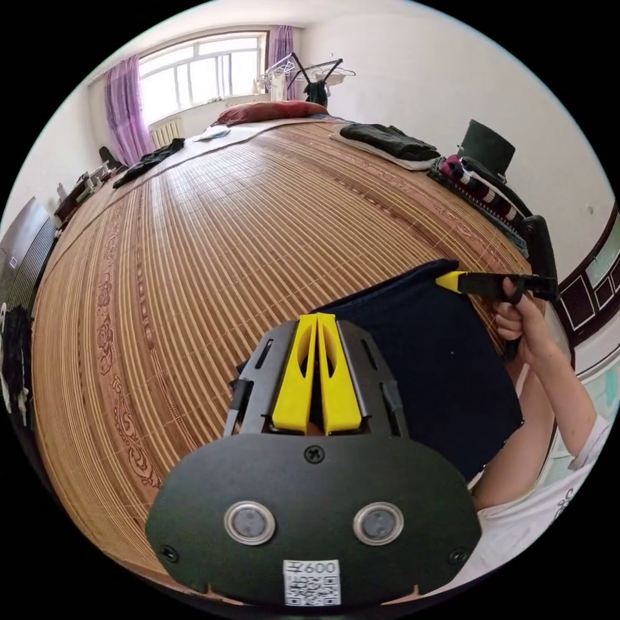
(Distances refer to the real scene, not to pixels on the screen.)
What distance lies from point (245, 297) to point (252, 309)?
24 millimetres

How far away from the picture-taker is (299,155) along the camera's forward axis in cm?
46.7

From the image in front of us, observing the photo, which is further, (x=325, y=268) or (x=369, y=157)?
(x=369, y=157)

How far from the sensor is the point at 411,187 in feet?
1.271

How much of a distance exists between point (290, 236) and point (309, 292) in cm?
12.4

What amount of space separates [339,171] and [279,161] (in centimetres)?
20.2

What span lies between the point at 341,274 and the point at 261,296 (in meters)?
0.117

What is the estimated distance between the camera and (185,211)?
0.338m

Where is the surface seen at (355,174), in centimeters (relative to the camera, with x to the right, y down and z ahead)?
(11.8, -38.2, 40.2)

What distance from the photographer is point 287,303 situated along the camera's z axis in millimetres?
239

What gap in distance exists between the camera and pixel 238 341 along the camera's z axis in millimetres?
215

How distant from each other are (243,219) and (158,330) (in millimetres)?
256

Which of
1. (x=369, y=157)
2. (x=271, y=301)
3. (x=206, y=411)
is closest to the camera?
(x=206, y=411)

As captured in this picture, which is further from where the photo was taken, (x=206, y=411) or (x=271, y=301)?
(x=271, y=301)

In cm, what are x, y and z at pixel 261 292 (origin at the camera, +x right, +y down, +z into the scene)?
(-7.0, -3.2, 24.7)

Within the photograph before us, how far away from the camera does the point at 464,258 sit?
28.4 centimetres

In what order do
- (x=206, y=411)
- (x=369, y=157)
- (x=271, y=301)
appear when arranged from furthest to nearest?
(x=369, y=157) > (x=271, y=301) > (x=206, y=411)

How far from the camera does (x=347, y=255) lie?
0.915 ft

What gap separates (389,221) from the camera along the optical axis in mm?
321

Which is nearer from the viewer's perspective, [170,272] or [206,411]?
[206,411]

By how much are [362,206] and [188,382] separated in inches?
17.22

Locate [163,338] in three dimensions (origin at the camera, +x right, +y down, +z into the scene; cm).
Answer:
(-21.5, 3.3, 21.0)

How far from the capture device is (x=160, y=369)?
0.627ft
